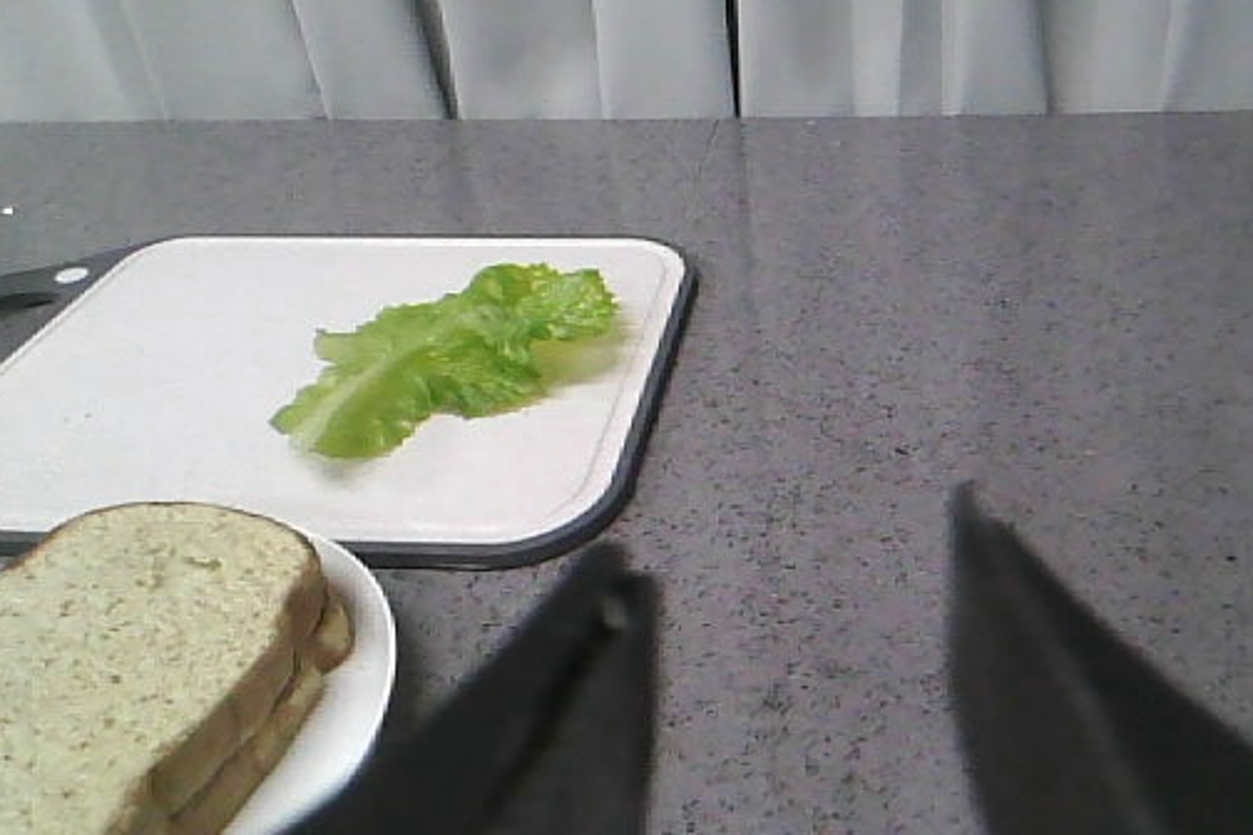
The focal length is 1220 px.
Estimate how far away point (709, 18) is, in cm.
77.5
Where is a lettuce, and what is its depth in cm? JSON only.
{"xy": [446, 356], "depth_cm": 52.9}
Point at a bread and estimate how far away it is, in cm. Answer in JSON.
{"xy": [123, 654], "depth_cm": 32.8}
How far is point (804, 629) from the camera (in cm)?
40.7
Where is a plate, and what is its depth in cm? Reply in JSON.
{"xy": [346, 704], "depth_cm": 37.4}
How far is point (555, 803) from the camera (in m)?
0.075
